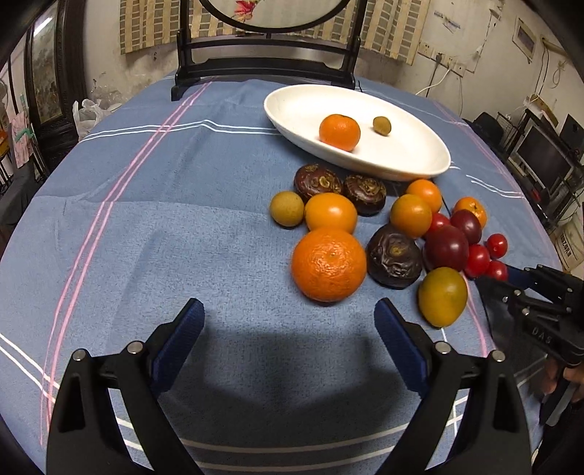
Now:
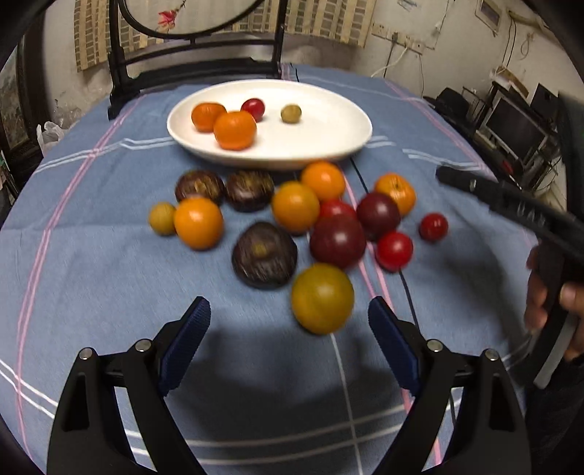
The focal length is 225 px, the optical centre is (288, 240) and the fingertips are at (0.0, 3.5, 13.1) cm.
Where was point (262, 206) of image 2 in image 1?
[378, 211]
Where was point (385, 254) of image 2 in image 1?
[472, 264]
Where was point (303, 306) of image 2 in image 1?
[438, 300]
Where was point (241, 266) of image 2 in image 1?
[382, 264]
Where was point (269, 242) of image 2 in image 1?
[403, 244]
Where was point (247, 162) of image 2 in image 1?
[366, 167]
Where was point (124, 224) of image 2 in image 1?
[228, 208]
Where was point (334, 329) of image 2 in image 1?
[449, 324]
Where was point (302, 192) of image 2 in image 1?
[422, 204]
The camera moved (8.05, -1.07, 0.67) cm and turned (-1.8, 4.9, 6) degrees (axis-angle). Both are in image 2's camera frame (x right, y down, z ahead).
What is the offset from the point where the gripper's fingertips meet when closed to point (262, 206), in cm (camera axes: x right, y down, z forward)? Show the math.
In image 1: (378, 211)
Lens distortion: too large to triangulate
Depth ≈ 18.2 cm
Right of the camera = (x − centre x) × depth / focal length = (262 − 288) × 18.2 / 225 = -2.1 cm
Down from the camera = (y − centre y) × depth / focal length = (206 − 240) × 18.2 / 225 = -2.8 cm
Offset = (right, down, depth) − fingertips = (-2.1, -2.8, 18.2) − (0.0, 3.5, 13.1) = (-2.1, -6.3, 5.1) cm
Between the fingers? no
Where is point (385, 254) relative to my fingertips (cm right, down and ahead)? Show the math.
In image 1: (472, 264)
Lens distortion: too large to triangulate
Depth ≈ 15.4 cm
Right of the camera ≈ 7.1 cm
Down from the camera ≈ 1.1 cm
Offset = (right, down, depth) − fingertips = (7.1, 1.1, 15.4) − (0.0, 3.5, 13.1) = (7.1, -2.4, 2.3) cm
Between the fingers? no
